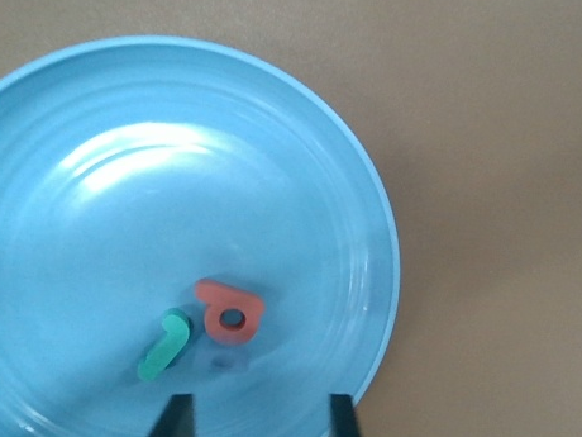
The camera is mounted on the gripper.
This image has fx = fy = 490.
Need depth of the blue plate at (36, 179) from the camera. (in inches) Tell me briefly.
7.8 inches from the camera.

camera-to-spot at pixel (572, 24) minus camera-to-spot at pixel (27, 247), in inches? Tell me briefly.
Around 1.9 inches, I think.

What's the 3D distance the blue plate at (36, 179) to the spot at pixel (572, 24), in inches? Tell me briefly.
Roughly 10.4 inches.

What distance is there between the spot at pixel (277, 338) and the spot at pixel (211, 24), in inches? Tell me briefly.
Estimated: 5.6 inches.

Work out how far the spot at pixel (267, 275) is from the camera's viewpoint. (in inches) Tell me briefly.
Looks like 8.9 inches.

I need the actual distance from the spot at pixel (27, 247) to the spot at pixel (430, 122), not the on-screen one. (in inches) Tell me briefly.
7.5 inches or so.

What depth would a depth sensor at the camera report for the spot at pixel (277, 338), in inches? Tell me briefly.
Roughly 9.0 inches from the viewpoint.

Estimate how far from the lens the spot at pixel (90, 352) is. (in inches) Tell me briefly.
8.3 inches or so.

